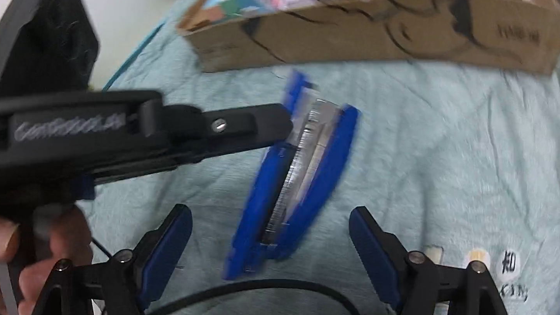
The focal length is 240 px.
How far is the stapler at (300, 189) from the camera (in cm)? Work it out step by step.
Physical size ≈ 4.4 cm
Opposite edges: (257, 173), (327, 199)
Size in pixels = √((327 - 257)² + (199 - 173)²) = 75 px
Distance from the camera = focal length · physical size / size in pixels = 240 · 4.4 / 75 = 14.1 cm
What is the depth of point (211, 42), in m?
0.251
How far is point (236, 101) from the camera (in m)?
0.250
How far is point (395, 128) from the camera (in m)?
0.154
